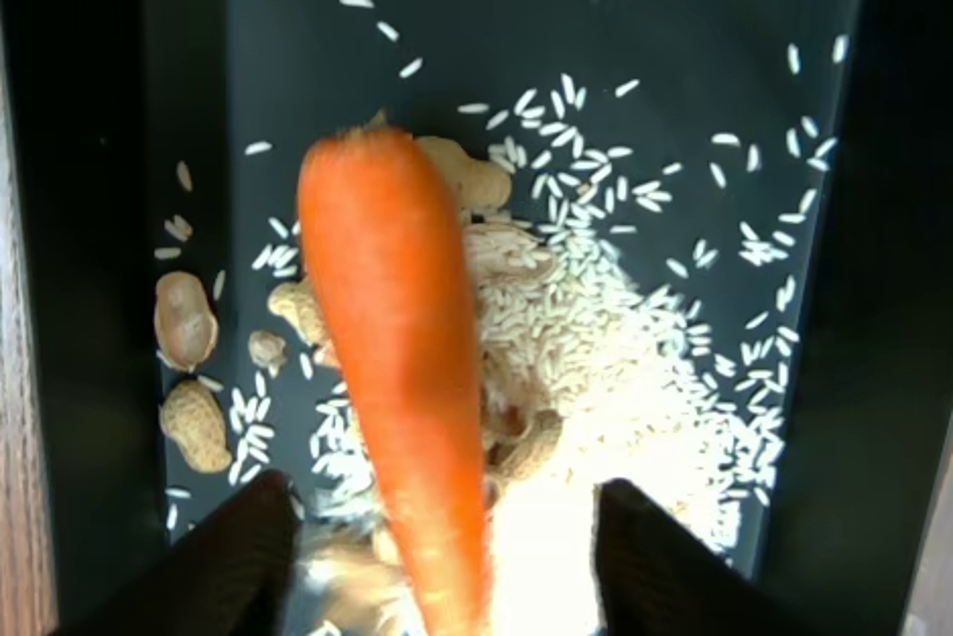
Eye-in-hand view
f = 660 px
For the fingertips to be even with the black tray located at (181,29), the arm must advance 0.081 meters.
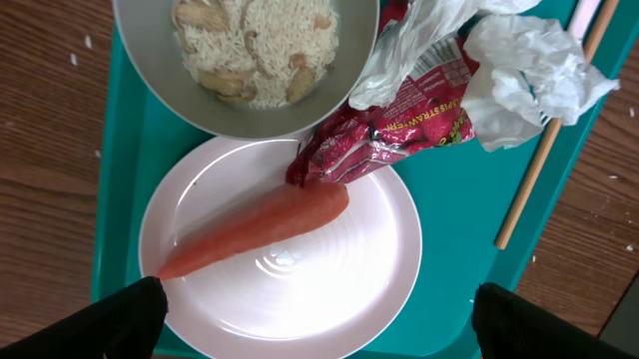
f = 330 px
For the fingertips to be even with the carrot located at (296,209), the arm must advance 0.094 meters.
